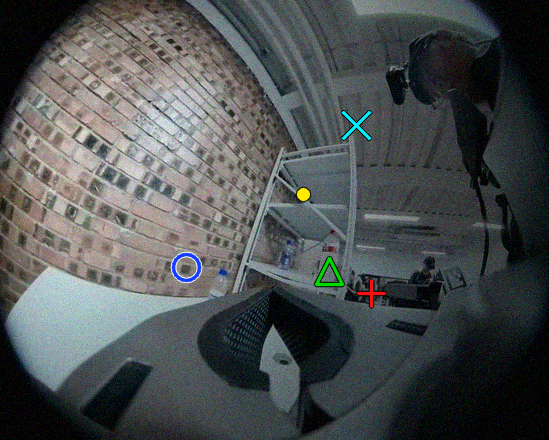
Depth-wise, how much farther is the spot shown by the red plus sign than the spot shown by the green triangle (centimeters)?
270.2
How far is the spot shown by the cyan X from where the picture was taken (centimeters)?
140.1
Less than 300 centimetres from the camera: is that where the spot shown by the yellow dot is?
Yes.
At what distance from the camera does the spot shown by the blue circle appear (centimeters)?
53.2
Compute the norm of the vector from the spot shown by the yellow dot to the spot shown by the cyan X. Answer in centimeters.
129.5
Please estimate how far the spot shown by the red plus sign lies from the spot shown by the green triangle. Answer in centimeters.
458.2
